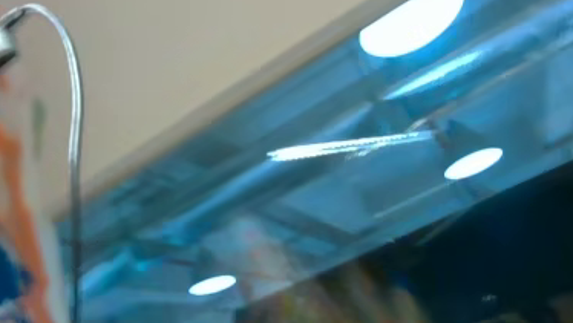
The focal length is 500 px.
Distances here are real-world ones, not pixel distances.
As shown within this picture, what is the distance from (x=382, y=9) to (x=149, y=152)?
786mm

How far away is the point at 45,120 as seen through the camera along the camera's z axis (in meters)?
1.65

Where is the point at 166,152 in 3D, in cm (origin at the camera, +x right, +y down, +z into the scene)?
(-39.2, -2.9, 160.1)

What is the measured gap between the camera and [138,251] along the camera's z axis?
78.46 inches

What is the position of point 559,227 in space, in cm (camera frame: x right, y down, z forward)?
(165.4, 40.5, 308.2)

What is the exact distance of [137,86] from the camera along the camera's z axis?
1.50 meters

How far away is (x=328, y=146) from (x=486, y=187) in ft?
3.83

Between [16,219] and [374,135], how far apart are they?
1.34 meters

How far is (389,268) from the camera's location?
3.40 meters

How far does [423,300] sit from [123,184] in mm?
2338

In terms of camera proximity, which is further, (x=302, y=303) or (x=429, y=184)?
(x=302, y=303)

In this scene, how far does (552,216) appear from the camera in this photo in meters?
3.10

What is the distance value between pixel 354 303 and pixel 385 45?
2.03 metres

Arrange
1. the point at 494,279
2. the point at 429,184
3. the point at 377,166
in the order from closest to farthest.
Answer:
1. the point at 377,166
2. the point at 429,184
3. the point at 494,279

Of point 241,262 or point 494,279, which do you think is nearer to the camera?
point 241,262

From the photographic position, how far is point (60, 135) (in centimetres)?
166.6

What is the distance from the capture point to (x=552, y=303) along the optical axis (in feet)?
10.04

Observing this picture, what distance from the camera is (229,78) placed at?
1.43 metres

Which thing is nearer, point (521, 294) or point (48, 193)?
point (48, 193)

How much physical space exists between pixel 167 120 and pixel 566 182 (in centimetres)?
260.2

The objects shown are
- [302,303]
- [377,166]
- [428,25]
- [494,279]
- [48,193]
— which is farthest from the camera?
[494,279]

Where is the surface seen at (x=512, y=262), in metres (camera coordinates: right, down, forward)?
(1.408, 0.636, 3.145)

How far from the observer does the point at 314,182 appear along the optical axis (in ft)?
6.94
